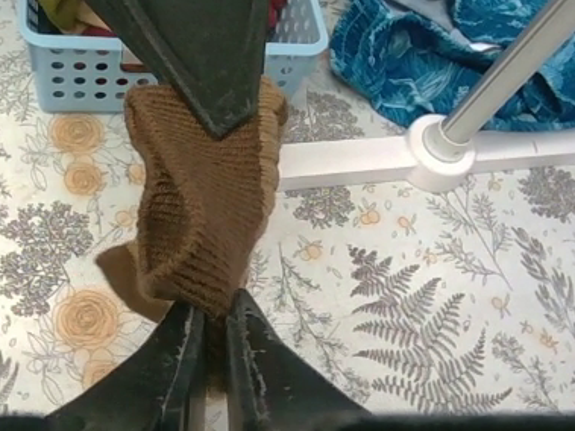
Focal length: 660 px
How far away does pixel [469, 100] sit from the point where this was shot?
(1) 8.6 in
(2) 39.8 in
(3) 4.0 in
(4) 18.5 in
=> 4
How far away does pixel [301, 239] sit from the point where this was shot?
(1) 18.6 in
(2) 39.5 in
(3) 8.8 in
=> 1
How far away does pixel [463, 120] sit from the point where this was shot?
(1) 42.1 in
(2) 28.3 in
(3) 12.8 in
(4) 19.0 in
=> 4
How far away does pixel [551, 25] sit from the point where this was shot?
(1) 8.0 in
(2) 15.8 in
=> 2
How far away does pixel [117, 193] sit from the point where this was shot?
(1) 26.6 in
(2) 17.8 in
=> 2
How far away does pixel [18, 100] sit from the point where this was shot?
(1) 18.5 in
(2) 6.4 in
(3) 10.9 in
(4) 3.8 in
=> 1
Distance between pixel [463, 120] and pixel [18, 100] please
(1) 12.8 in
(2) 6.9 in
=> 1
